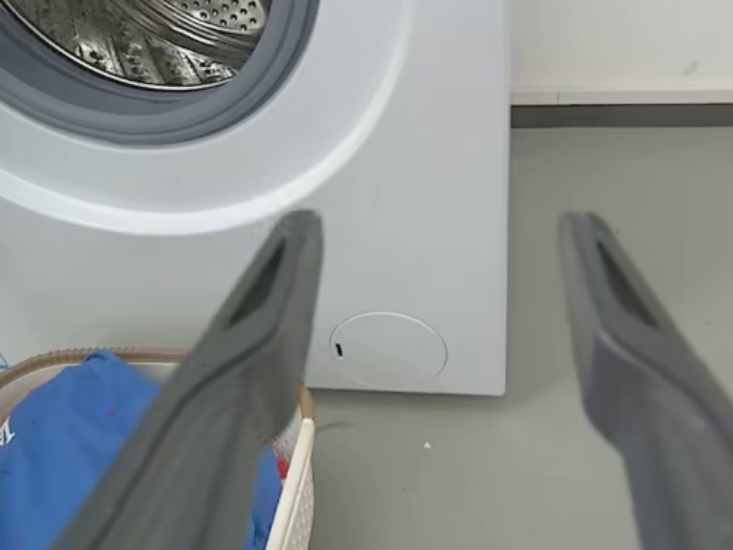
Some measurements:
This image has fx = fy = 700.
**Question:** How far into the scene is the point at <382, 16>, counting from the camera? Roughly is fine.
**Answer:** 19 inches

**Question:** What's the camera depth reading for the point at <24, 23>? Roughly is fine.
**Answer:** 25 inches

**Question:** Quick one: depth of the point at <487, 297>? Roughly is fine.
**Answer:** 25 inches

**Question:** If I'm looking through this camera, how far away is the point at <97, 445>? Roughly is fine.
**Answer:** 23 inches

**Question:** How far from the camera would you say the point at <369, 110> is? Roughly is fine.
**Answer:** 21 inches

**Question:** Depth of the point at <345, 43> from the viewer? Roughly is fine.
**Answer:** 20 inches

